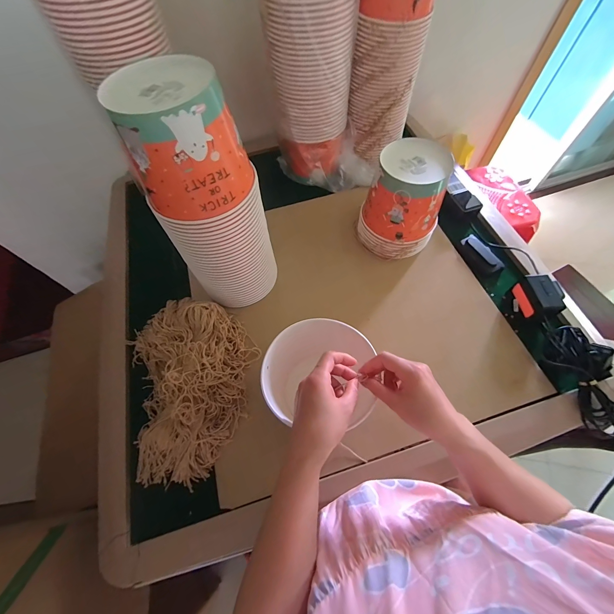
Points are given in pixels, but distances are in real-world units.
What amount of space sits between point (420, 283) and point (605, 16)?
6.896 ft

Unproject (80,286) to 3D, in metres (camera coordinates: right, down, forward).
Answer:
(-0.901, -0.081, 1.130)

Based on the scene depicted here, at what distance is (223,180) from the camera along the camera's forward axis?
1.200 ft

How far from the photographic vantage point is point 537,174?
173.9cm

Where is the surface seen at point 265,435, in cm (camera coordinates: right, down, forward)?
(-7.2, 22.1, 48.8)

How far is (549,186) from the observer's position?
173.5cm

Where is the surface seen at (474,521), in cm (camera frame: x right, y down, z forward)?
(18.0, 23.1, 30.5)

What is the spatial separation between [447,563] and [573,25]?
104.70 inches

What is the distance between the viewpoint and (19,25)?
812 millimetres

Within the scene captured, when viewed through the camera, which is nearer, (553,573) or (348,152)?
(553,573)

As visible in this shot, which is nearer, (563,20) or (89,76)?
(89,76)

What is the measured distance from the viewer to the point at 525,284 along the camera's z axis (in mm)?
535

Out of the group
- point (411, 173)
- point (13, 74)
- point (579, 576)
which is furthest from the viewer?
point (13, 74)

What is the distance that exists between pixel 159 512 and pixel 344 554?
1.027 ft

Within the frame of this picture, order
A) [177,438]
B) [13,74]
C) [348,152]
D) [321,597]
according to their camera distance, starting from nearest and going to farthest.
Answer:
[321,597] → [177,438] → [348,152] → [13,74]

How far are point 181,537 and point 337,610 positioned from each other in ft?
1.216

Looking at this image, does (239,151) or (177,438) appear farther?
(177,438)

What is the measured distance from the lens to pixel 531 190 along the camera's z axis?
1714mm

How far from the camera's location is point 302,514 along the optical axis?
29.8 centimetres

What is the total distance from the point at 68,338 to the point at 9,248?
1.258 ft

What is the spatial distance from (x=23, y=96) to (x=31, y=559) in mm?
1193

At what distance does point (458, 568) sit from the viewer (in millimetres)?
262

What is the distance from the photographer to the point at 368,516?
35.3cm
